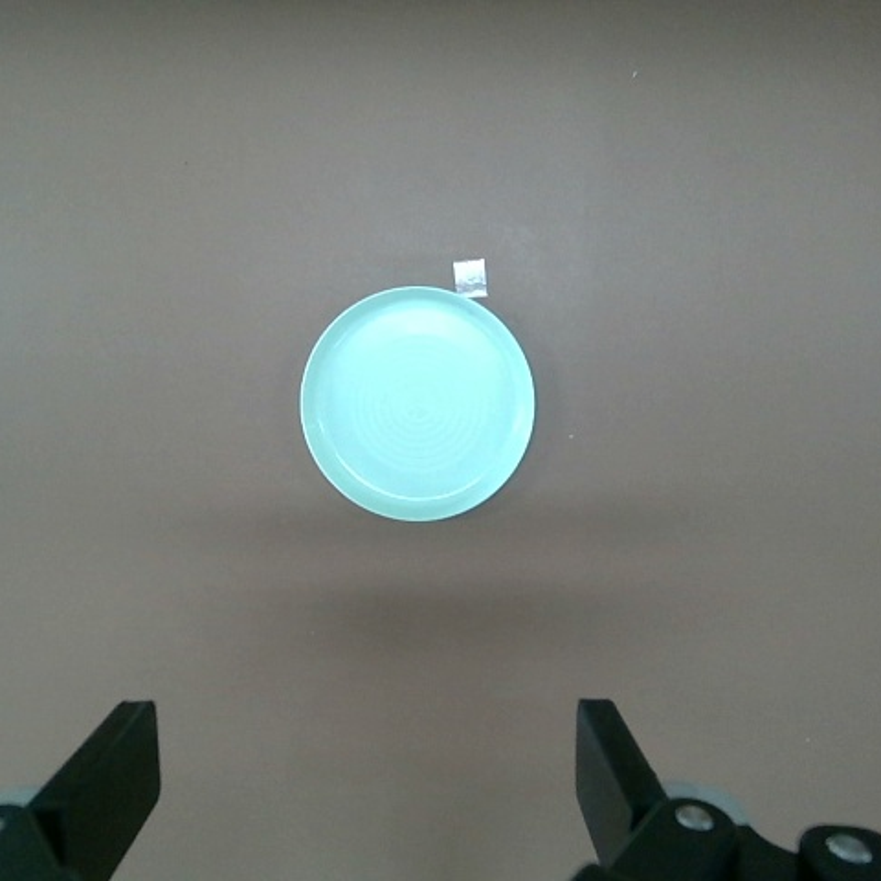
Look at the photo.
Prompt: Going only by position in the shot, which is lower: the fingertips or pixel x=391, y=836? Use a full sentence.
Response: In the shot, pixel x=391, y=836 appears lower than the fingertips.

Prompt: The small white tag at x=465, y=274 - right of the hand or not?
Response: yes

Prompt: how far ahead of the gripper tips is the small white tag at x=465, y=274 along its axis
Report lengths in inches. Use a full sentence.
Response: Moving straight along its axis, the tool tip reaches the level of the small white tag at x=465, y=274 after 16.3 inches.

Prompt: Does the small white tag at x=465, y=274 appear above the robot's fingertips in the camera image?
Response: Yes.

